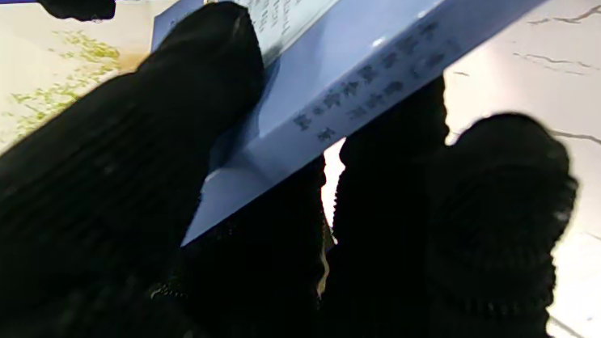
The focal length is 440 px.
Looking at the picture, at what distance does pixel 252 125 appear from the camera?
3.79 inches

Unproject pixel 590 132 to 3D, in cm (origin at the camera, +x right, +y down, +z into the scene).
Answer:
(11.6, -1.5, 18.1)

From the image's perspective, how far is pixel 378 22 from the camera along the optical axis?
3.33 inches

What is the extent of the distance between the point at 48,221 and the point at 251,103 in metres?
0.051

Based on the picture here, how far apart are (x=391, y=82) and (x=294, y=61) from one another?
0.025 m

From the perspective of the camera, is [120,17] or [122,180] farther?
[120,17]

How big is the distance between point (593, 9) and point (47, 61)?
68.0cm

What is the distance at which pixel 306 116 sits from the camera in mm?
88

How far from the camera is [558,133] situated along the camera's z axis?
0.194 meters

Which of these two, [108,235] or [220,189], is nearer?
[108,235]

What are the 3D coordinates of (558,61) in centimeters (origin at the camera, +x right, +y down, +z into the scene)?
(10.9, -4.6, 18.8)

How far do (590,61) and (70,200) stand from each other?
192mm

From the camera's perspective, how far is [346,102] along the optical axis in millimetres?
87

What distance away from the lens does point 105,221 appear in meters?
0.062

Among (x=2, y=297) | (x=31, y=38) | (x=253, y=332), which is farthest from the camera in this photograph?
(x=31, y=38)

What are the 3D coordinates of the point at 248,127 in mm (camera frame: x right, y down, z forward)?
(-12, -9, 98)

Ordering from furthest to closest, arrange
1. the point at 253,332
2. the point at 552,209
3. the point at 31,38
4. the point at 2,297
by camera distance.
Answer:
the point at 31,38, the point at 253,332, the point at 552,209, the point at 2,297

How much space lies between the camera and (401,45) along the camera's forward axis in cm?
8.0

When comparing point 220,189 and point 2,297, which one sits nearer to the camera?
point 2,297

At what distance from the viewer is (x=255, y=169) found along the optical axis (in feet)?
0.321

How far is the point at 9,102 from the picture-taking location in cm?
57.8

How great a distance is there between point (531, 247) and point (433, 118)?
4.0 centimetres
